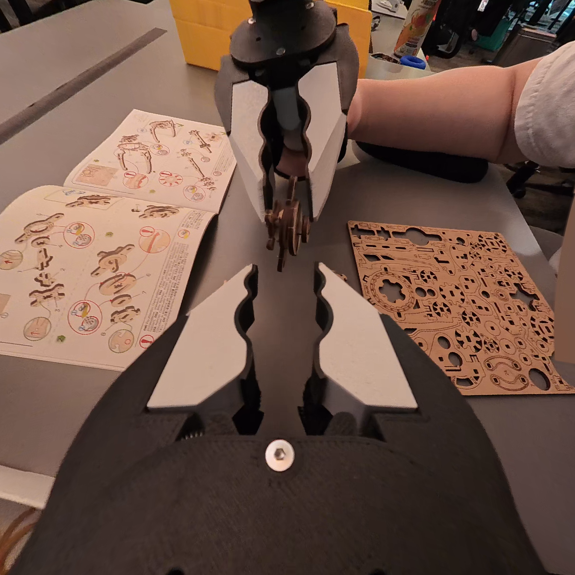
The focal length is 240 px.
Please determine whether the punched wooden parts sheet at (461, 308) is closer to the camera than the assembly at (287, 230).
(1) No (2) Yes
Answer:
1
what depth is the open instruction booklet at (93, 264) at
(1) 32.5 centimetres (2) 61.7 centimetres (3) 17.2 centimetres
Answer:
3
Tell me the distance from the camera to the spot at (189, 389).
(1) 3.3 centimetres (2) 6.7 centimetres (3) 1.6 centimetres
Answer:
2
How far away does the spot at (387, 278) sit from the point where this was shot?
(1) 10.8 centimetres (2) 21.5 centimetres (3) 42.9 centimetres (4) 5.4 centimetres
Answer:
2
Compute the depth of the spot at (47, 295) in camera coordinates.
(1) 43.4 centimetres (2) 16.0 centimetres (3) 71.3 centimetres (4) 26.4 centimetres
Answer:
2
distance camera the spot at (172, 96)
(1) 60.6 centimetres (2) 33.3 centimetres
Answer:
2
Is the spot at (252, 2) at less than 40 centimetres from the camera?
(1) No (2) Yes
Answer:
2
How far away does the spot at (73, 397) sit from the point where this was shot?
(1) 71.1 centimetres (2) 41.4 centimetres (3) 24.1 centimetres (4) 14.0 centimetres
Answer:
4
